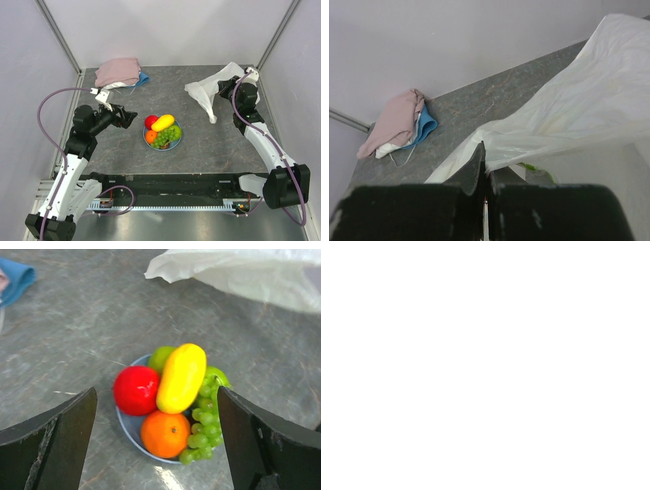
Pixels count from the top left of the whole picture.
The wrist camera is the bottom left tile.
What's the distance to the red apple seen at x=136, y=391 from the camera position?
roughly 351 millimetres

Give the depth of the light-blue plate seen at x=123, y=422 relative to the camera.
roughly 382 millimetres

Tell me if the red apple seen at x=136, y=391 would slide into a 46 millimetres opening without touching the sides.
no

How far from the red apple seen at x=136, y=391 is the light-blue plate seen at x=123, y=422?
roughly 66 millimetres

